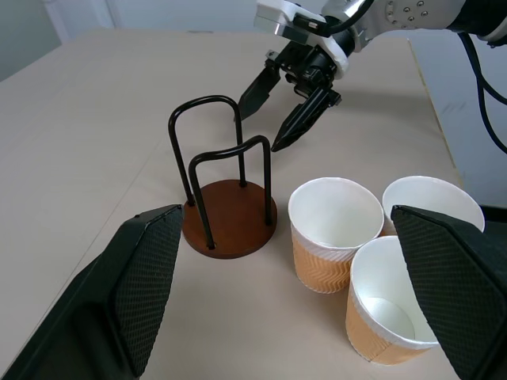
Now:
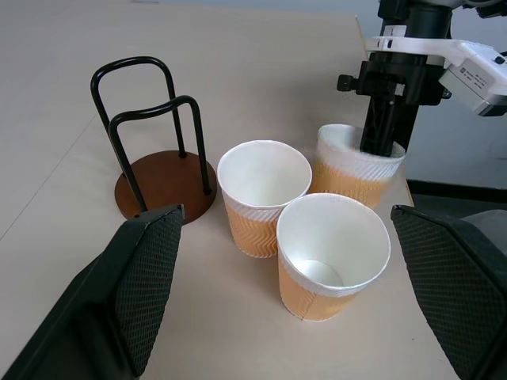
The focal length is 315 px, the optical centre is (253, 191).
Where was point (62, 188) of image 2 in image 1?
[132, 213]
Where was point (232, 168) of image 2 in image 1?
[302, 204]
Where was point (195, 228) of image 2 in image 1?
[256, 258]
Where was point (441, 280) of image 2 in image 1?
on the gripper
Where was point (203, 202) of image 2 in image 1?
[264, 232]
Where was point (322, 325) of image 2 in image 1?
[390, 370]
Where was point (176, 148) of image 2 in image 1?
[237, 177]
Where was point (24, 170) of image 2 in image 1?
[98, 194]
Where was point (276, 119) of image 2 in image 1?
[333, 149]
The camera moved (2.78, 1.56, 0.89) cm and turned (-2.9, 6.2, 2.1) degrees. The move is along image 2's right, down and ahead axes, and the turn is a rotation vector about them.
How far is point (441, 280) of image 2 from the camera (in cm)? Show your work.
Same point in image 1: it moves with the camera, so can't triangulate
Estimated depth: about 7.7 cm
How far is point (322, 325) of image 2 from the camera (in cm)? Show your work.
Same point in image 1: (390, 370)
Lens distortion: small
Corrected for the turn = (390, 370) rotated by (2.9, -6.2, -2.1) degrees = (354, 339)
Disparity in x = 354 - 322 = 32 px
Pixels from centre = 354 - 253 = 101 px
Depth = (focal length * move right - pixels from centre * move ahead) / disparity = (315 * 2.78 - 101 * 0.89) / 32 = (875.7 - 89.89) / 32 = 785.81 / 32 = 24.6 cm
